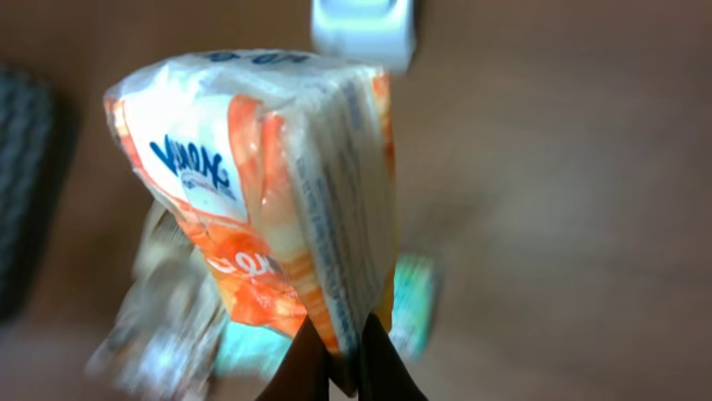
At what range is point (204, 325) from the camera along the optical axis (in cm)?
37.1

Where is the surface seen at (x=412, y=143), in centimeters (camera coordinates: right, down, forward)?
(5.6, -5.3, 34.4)

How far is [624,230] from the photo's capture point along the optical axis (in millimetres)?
283

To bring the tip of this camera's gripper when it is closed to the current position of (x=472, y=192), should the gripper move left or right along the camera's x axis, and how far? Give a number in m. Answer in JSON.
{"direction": "right", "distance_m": 0.107}

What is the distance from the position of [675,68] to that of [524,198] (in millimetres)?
151

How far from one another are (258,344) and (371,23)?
310 millimetres

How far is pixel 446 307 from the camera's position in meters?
0.32

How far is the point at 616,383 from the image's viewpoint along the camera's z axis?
0.903 ft

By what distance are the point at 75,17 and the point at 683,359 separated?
795mm

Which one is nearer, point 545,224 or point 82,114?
point 545,224

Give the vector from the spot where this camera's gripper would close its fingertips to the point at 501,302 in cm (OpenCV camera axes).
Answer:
(12.7, 5.3, 21.1)

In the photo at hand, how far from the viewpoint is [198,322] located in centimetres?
37.1

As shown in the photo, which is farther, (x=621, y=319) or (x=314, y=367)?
(x=621, y=319)

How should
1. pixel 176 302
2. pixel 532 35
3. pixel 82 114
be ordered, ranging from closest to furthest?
pixel 532 35 → pixel 176 302 → pixel 82 114

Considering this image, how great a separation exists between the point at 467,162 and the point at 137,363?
395 millimetres

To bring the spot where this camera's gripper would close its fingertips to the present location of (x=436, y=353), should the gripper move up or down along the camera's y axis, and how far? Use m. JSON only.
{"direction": "down", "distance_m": 0.102}

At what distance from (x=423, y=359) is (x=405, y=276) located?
0.267 feet

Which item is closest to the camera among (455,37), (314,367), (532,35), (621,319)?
(314,367)

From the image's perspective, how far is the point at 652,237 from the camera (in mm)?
277

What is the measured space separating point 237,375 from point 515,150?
1.164 ft

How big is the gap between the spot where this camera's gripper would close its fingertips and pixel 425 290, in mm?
217

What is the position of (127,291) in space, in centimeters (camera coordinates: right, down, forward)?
(-27.5, 11.2, 43.6)

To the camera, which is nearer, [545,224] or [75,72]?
[545,224]

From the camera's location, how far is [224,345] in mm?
364

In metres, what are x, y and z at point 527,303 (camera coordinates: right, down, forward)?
(0.146, 0.087, 0.300)

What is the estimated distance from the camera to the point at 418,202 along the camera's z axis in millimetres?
336

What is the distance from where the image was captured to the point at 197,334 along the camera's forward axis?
0.37m
